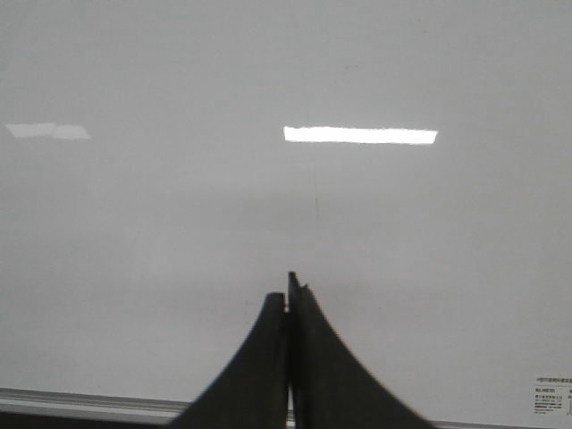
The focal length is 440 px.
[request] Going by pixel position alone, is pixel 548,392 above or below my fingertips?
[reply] below
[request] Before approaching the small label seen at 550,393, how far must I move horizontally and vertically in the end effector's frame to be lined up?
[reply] 18.1 cm to the right; 16.0 cm down
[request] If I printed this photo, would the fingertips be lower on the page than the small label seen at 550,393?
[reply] no
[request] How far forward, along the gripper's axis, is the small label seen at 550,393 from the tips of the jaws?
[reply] 14.5 cm
